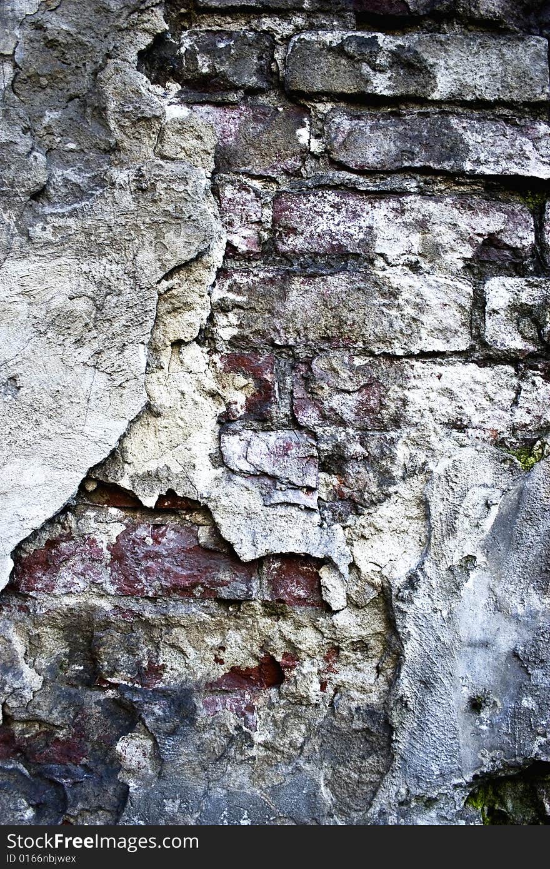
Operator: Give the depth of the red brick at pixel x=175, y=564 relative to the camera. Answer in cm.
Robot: about 89.8 cm
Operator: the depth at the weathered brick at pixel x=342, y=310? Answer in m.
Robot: about 0.898 m
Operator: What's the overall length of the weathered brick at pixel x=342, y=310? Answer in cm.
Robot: about 23.3 cm
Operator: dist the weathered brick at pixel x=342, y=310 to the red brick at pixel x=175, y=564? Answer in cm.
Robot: about 27.8 cm
